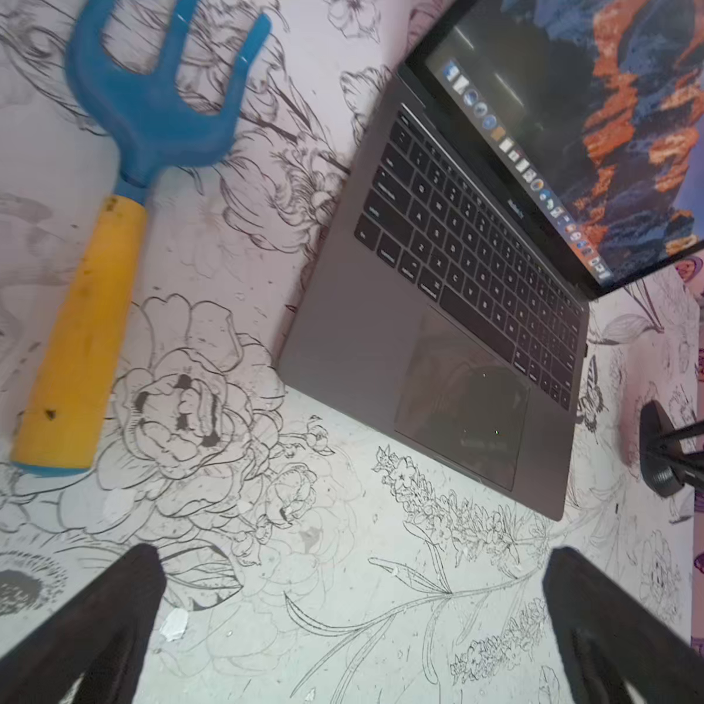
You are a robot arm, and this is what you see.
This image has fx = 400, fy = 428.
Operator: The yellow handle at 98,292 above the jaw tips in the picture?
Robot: Yes.
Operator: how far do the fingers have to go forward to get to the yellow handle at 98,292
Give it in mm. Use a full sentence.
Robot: The yellow handle at 98,292 lies ahead of the gripper tips, along the gripper axis, by 81 mm.
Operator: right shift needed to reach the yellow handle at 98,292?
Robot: No.
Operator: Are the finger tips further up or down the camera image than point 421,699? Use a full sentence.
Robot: In the camera image, the finger tips appear further up.
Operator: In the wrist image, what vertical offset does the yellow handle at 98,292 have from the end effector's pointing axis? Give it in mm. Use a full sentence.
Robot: The gripper's vertical error to the yellow handle at 98,292, expressed in its own frame, is 37 mm up.
